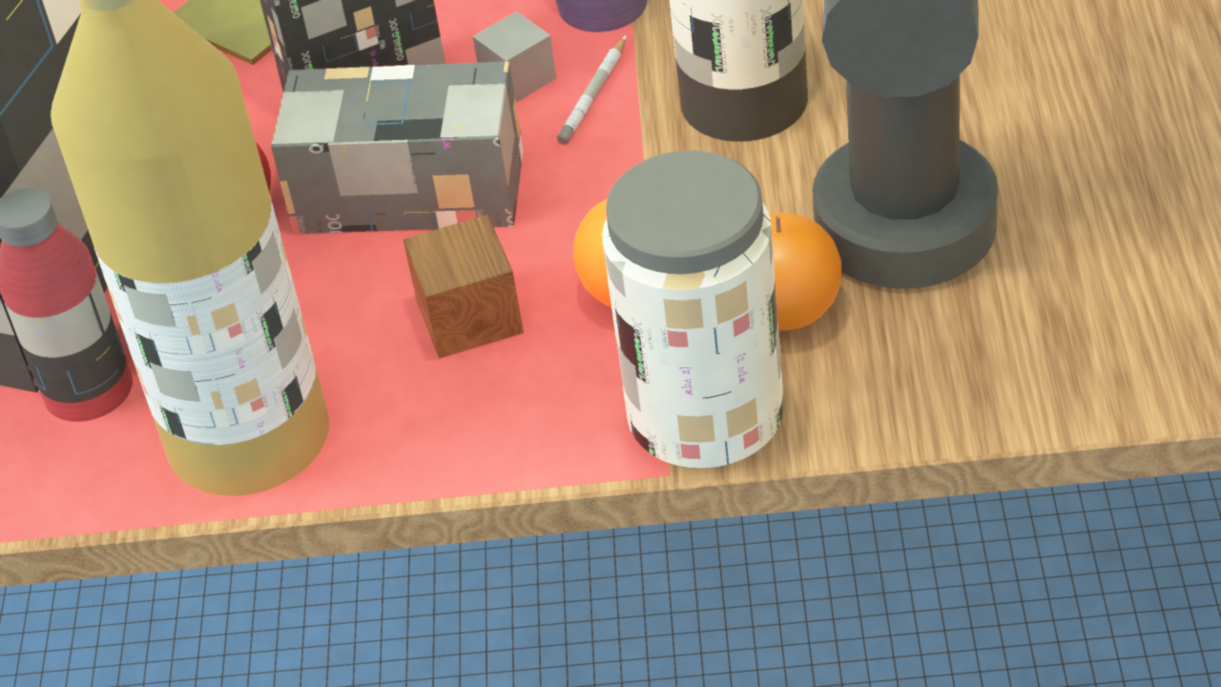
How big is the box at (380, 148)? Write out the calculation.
Physical size: about 14.4 cm
Endpoints: (273, 153), (522, 143)
Size in pixels = sqrt((522 - 273)^2 + (153 - 143)^2) = 249 px
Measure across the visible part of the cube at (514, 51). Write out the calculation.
Physical size: about 4.6 cm
Endpoints: (497, 22), (537, 88)
Size in pixels = sqrt((537 - 497)^2 + (88 - 22)^2) = 77 px
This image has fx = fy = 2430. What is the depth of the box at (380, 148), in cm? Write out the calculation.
Distance from the camera = focal length * physical size / size in pixels = 2430 * 14.4 / 249 = 140.5 cm
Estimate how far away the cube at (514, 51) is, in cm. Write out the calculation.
Distance from the camera = focal length * physical size / size in pixels = 2430 * 4.6 / 77 = 145.2 cm
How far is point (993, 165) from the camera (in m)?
1.383
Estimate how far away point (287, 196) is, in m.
1.378
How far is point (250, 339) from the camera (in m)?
1.193
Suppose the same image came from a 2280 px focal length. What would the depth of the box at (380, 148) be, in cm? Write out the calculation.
Distance from the camera = focal length * physical size / size in pixels = 2280 * 14.4 / 249 = 131.9 cm
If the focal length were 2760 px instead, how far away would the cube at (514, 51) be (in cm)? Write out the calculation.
Distance from the camera = focal length * physical size / size in pixels = 2760 * 4.6 / 77 = 164.9 cm
